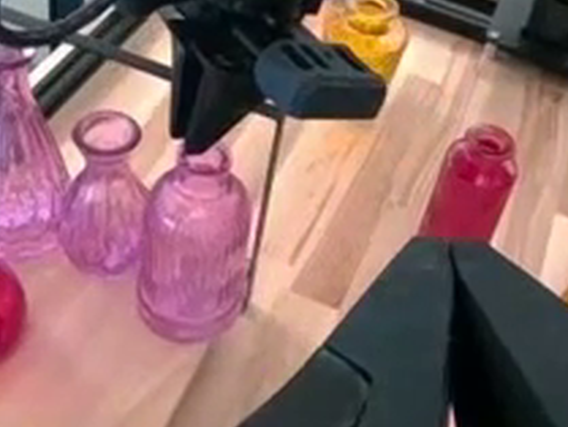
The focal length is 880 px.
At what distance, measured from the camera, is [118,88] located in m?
0.754

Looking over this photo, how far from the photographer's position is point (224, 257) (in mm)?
524

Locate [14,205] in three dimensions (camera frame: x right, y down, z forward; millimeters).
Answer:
(-157, -6, 541)

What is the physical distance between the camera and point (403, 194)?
2.345 ft

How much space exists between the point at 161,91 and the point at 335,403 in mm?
710

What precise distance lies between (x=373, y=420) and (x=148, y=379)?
480mm

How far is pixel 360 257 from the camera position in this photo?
0.667 m

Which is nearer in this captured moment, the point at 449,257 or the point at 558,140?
the point at 449,257

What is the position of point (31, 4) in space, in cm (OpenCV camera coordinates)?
(-62.4, -52.5, 222.3)

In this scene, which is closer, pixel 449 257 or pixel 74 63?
pixel 449 257

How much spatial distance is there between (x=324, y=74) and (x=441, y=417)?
1.039 ft

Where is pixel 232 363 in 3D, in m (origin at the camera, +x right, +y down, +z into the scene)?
(-0.032, 0.096, 0.594)

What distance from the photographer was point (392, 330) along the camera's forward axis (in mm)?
79

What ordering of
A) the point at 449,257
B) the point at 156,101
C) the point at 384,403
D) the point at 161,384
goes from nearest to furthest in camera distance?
the point at 384,403 < the point at 449,257 < the point at 161,384 < the point at 156,101

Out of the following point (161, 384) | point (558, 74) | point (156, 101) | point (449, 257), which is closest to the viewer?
point (449, 257)

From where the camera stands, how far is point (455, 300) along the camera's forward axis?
8.7 centimetres

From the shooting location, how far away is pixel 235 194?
506mm

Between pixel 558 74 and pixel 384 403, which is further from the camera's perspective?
pixel 558 74

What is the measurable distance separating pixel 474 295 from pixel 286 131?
666mm

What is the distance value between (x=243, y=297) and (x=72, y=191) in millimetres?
130

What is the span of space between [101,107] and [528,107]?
0.388 m

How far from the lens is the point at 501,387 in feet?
0.251

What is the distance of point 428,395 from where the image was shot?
0.068 metres
